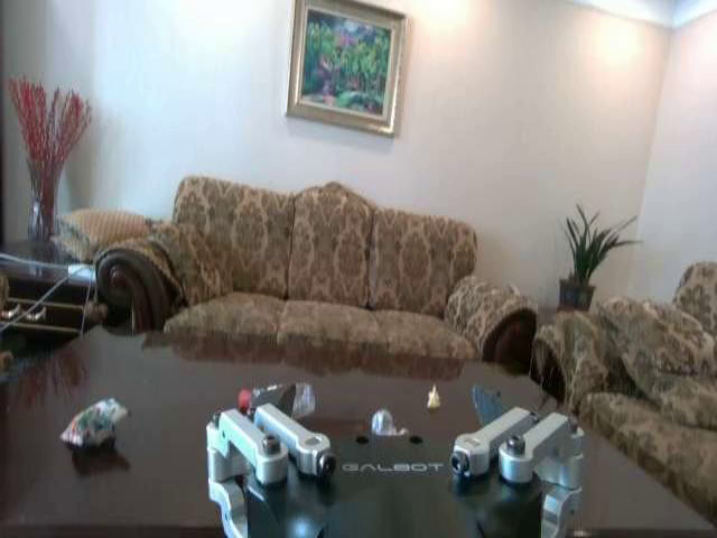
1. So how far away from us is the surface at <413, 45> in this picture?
Approximately 2.69 metres.
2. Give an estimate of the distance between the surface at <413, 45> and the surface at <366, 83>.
Around 0.41 metres, point to point.
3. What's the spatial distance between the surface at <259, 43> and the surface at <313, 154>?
About 0.67 metres, straight-line.
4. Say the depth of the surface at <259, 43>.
2.53 metres or so.
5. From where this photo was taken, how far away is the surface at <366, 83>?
About 2.66 metres from the camera.
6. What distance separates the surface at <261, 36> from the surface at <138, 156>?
approx 1.05 metres
